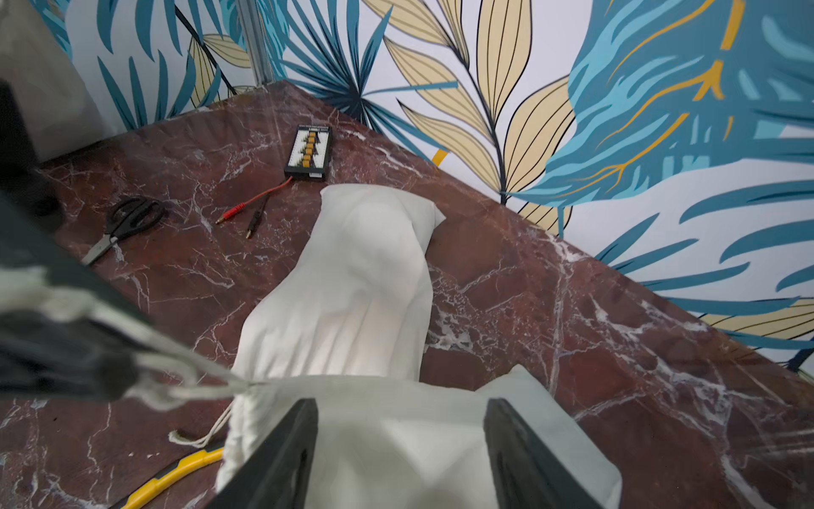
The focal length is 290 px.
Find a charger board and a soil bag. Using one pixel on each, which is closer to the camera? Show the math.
Charger board: at (310, 152), depth ≈ 51.5 cm
Soil bag: at (361, 273), depth ≈ 29.6 cm
Compare the depths: 29.6 < 51.5
Closer: soil bag
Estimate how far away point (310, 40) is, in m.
0.592
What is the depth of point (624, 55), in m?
0.333
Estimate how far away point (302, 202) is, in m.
0.465
